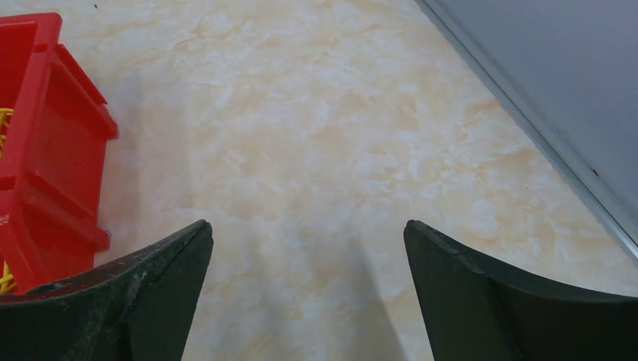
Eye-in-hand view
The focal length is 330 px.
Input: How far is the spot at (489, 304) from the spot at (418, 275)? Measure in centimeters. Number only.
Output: 5.3
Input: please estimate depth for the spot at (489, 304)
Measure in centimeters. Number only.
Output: 8.0
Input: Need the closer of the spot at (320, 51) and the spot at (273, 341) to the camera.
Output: spot at (273, 341)
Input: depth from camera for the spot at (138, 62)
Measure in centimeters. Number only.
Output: 28.6
